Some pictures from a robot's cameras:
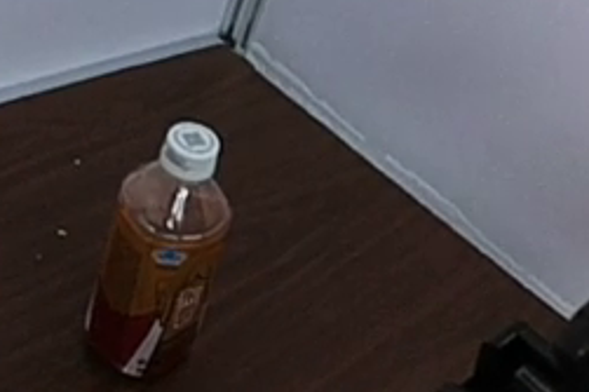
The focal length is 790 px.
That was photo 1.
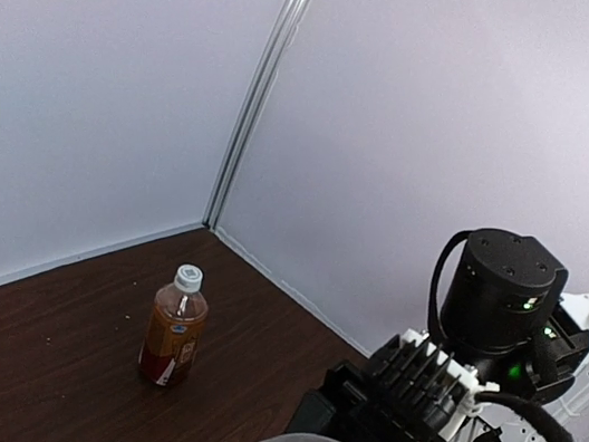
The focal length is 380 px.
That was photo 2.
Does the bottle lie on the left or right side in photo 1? Left.
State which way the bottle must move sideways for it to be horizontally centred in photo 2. Right.
